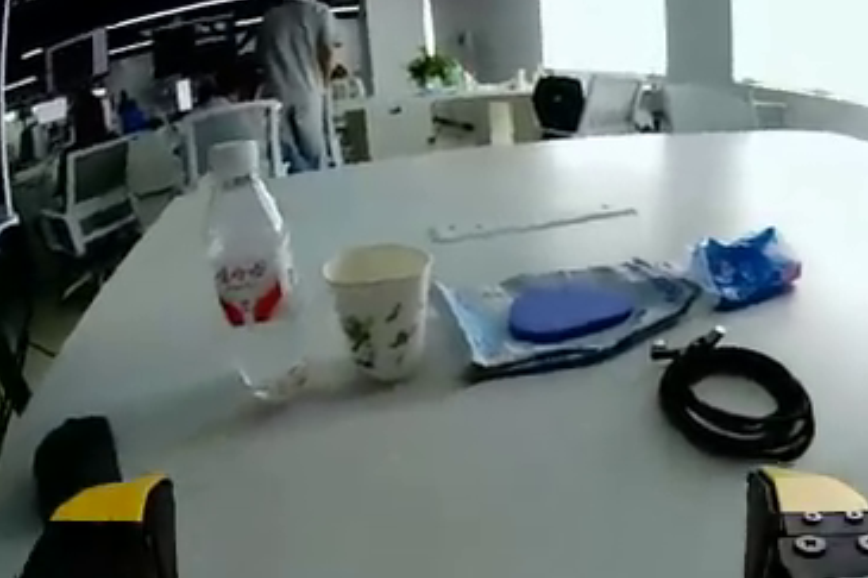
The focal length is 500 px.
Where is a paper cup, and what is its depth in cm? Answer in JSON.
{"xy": [379, 284], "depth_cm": 31.1}
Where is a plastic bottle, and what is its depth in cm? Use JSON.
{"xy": [258, 291], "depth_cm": 29.8}
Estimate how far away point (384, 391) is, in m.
0.34
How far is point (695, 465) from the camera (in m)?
0.24
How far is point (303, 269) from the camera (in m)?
0.56
